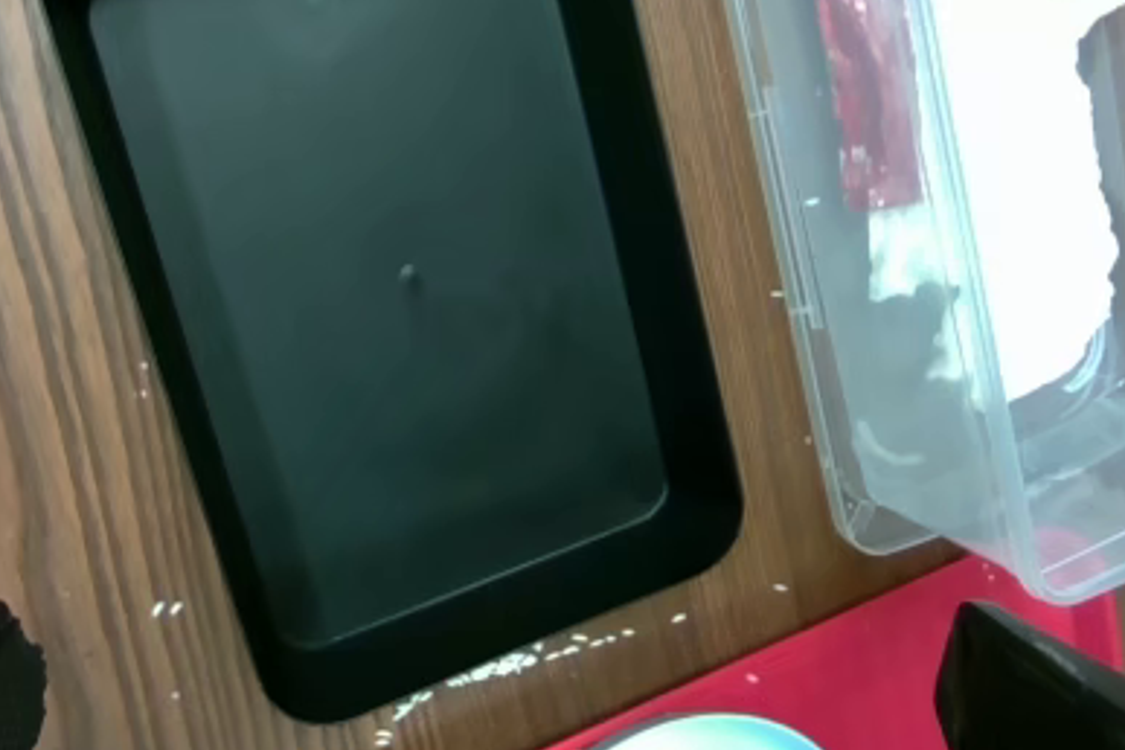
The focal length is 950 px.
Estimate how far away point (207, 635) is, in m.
0.340
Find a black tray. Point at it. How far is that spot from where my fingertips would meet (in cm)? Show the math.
Where the fingertips would meet: at (480, 653), depth ~ 9.5 cm
Black tray: at (350, 42), depth ~ 33.9 cm
Ahead = object depth - fingertip depth = 33.9 - 9.5 = 24.4 cm
Right of the fingertips ~ -4.9 cm
Down from the fingertips ~ -13.3 cm
Total distance = sqrt(ahead**2 + right**2 + down**2) = sqrt(24.4**2 + (-4.9)**2 + (-13.3)**2) = 28.2 cm
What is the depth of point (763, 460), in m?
0.407
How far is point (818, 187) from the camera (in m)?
0.397
